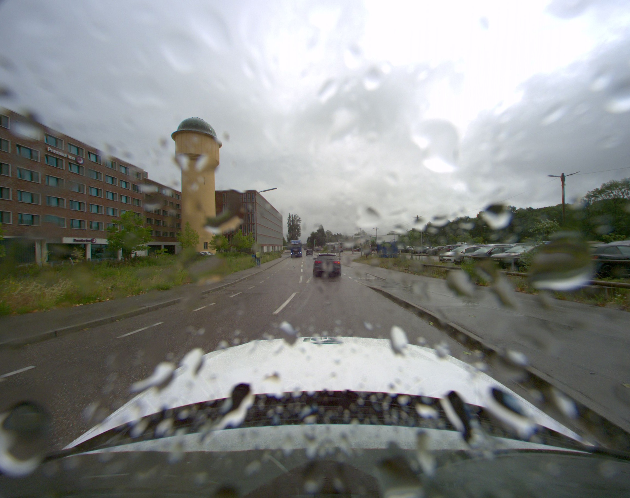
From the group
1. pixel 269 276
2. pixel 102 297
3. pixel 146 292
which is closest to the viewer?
pixel 102 297

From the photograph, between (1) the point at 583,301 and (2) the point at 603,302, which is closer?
(2) the point at 603,302

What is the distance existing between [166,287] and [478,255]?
1594 cm

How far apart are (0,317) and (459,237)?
4710cm

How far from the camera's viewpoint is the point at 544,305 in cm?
550

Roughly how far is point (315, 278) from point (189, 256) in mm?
23438

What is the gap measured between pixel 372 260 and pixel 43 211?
46945mm

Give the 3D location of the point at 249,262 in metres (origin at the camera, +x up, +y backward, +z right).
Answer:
(-1.53, -24.46, -7.27)

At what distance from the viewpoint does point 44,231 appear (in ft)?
112

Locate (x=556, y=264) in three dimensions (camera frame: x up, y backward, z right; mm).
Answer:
(-618, -8861, 8915)

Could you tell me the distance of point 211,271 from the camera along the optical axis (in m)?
15.4

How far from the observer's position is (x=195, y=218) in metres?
62.2

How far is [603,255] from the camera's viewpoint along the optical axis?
9.25 m

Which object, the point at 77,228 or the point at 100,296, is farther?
the point at 77,228

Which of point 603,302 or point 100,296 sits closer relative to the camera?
point 603,302

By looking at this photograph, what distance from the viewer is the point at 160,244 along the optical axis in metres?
66.1

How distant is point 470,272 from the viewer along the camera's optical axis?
9.41 m

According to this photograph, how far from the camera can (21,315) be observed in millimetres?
5636

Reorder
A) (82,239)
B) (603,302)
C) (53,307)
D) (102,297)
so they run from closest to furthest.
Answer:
1. (603,302)
2. (53,307)
3. (102,297)
4. (82,239)

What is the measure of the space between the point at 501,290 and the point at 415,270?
6.70 meters

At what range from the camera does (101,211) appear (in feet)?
142

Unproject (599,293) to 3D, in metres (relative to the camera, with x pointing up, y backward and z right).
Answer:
(-1.10, -5.76, 6.84)

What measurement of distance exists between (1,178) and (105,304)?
41037 mm
